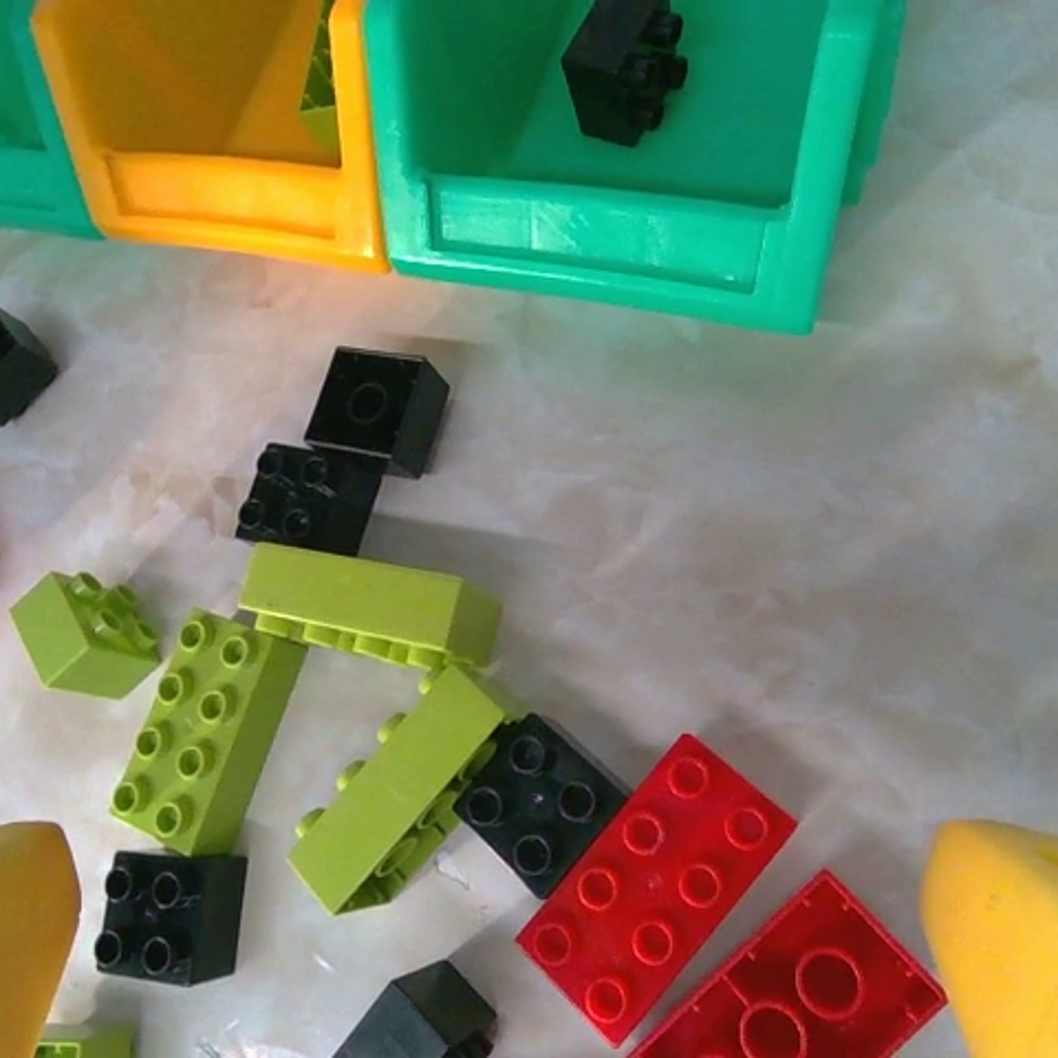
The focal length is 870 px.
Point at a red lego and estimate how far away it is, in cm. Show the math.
Position in the image: (695, 836)
Opposite edges: (567, 993), (742, 777)
Span in the image = sqrt((742 - 567)^2 + (993 - 777)^2) = 278 px
Real span: about 6.2 cm
Depth = focal length * real span / span in the image = 870 * 6.2 / 278 = 19.4 cm
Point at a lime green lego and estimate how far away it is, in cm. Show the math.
Position in the image: (87, 640)
Opposite edges: (49, 573), (121, 695)
Span in the image = sqrt((121 - 49)^2 + (695 - 573)^2) = 142 px
Real span: about 4.4 cm
Depth = focal length * real span / span in the image = 870 * 4.4 / 142 = 27.0 cm
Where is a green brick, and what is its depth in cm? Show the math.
Position in the image: (184, 792)
Opposite edges: (164, 844), (245, 627)
Span in the image = sqrt((245 - 164)^2 + (844 - 627)^2) = 232 px
Real span: about 6.2 cm
Depth = focal length * real span / span in the image = 870 * 6.2 / 232 = 23.2 cm
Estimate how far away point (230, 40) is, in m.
0.319
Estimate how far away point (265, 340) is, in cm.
30.3
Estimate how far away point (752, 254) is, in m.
0.207
